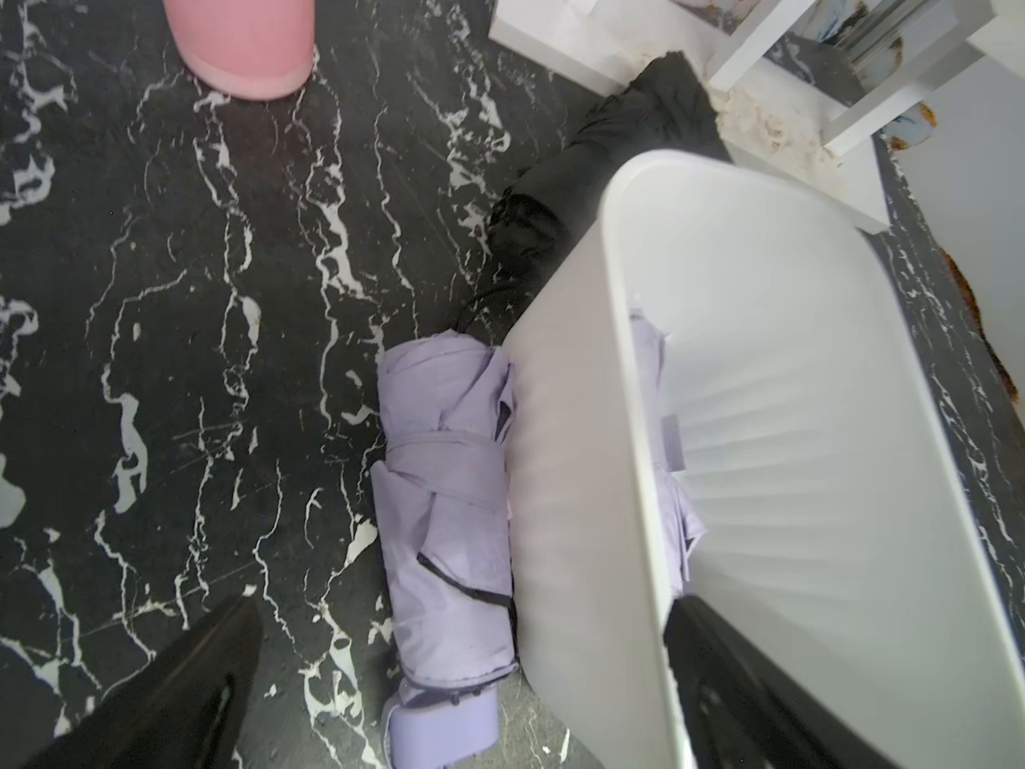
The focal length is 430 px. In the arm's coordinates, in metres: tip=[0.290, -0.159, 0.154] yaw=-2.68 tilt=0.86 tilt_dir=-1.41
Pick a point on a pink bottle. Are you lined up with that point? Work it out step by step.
Pink bottle: pixel (241, 41)
Where the gripper would land, going straight down: (387, 578)
Offset right in the picture ~ -0.097 m
Offset up in the picture ~ 0.261 m
Picture right, in the arm's axes = (cos(yaw), sin(yaw)) = (cos(-2.68), sin(-2.68)) = (-0.895, -0.445)
Picture up, in the arm's axes = (-sin(yaw), cos(yaw)) = (0.445, -0.895)
Move = offset right * picture right + offset up * picture up = -0.097 * (-0.895, -0.445) + 0.261 * (0.445, -0.895) = (0.203, -0.190) m
Goal = tip + move = (0.290, -0.159) + (0.203, -0.190) = (0.493, -0.349) m
Length of the move = sqrt(0.203**2 + (-0.190)**2) = 0.278 m
Lined up (within 0.02 m)? 0.278 >= 0.02, so no
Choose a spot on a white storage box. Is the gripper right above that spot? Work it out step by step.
White storage box: pixel (839, 562)
Where the gripper would land, going straight down: (387, 578)
Offset right in the picture ~ 0.216 m
Offset up in the picture ~ 0.003 m
Picture right, in the arm's axes = (cos(yaw), sin(yaw)) = (cos(-2.68), sin(-2.68)) = (-0.895, -0.445)
Picture up, in the arm's axes = (-sin(yaw), cos(yaw)) = (0.445, -0.895)
Move = offset right * picture right + offset up * picture up = 0.216 * (-0.895, -0.445) + 0.003 * (0.445, -0.895) = (-0.192, -0.099) m
Goal = tip + move = (0.290, -0.159) + (-0.192, -0.099) = (0.098, -0.258) m
Length of the move = sqrt((-0.192)**2 + (-0.099)**2) = 0.216 m
Lined up (within 0.02 m)? 0.216 >= 0.02, so no
